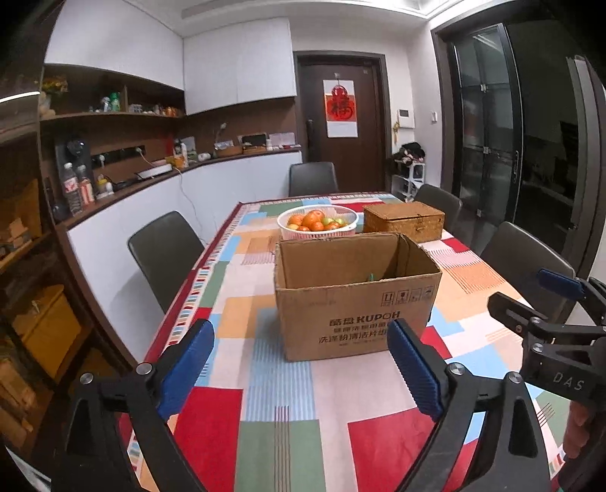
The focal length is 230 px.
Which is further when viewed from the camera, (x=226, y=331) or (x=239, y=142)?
(x=239, y=142)

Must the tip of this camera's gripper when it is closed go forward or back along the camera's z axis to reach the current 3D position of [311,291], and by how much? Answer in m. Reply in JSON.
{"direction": "forward", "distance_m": 0.141}

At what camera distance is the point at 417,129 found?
1917mm

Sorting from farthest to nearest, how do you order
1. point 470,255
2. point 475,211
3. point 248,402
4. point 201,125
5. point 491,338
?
point 201,125 > point 475,211 > point 470,255 > point 491,338 > point 248,402

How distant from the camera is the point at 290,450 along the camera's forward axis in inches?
8.50

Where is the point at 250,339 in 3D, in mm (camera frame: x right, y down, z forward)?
(-90, 148, 395)

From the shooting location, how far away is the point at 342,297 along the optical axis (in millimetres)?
278

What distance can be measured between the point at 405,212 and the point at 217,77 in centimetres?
193.5

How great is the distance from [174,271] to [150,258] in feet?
0.391

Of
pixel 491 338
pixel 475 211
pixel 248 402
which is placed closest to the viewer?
pixel 248 402

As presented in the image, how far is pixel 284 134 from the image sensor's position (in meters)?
1.992

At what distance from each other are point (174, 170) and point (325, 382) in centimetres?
160.4

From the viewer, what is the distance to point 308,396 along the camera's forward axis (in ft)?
0.947

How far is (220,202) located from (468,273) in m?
2.006

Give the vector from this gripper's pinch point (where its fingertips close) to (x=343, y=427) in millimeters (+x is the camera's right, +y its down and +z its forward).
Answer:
(56, 186, 109)

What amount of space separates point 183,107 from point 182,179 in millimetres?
966

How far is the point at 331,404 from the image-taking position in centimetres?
27.3

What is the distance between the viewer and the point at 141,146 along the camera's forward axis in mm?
1403

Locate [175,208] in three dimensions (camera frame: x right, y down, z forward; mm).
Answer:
(-824, -323, 1353)

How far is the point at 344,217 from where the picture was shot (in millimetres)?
774

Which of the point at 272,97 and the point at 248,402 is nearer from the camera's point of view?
the point at 248,402

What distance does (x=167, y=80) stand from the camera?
1.198 m

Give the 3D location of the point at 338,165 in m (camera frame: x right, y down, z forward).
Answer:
(0.405, -1.004, 2.366)

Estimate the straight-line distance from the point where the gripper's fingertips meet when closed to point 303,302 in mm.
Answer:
151

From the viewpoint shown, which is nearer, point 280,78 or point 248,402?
point 248,402

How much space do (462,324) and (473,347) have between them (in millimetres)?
62

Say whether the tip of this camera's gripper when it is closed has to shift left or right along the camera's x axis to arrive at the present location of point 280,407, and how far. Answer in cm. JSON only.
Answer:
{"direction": "left", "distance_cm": 2.8}
